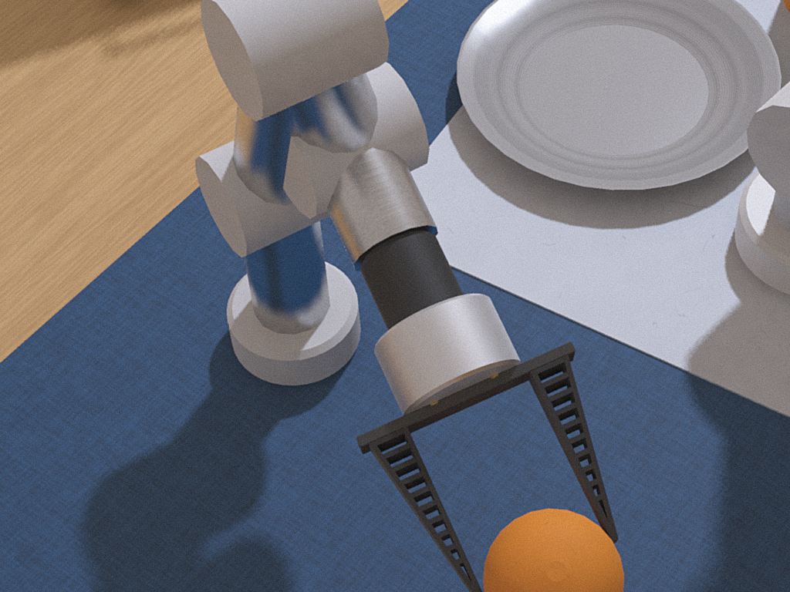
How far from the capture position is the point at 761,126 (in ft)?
3.366

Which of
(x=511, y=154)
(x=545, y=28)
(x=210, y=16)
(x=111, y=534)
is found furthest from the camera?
(x=545, y=28)

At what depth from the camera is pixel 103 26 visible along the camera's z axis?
2234 millimetres

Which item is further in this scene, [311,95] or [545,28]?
[545,28]

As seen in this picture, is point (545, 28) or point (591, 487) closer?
point (591, 487)

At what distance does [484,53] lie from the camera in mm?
1232

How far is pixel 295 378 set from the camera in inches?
41.99

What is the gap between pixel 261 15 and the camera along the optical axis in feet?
2.582

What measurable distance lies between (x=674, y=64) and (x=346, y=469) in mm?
415

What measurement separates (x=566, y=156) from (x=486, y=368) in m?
0.368

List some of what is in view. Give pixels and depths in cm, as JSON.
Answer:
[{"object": "plate", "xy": [617, 86], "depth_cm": 122.3}]

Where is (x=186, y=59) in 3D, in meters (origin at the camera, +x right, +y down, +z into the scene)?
(-0.273, -0.309, 2.188)

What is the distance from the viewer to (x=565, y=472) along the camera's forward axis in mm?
1028

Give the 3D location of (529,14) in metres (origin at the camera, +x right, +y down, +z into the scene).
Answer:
(0.101, -0.213, 1.260)

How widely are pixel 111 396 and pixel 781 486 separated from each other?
0.425m

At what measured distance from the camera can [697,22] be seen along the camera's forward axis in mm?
1250

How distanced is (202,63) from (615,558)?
1473mm

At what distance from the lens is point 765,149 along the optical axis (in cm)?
103.6
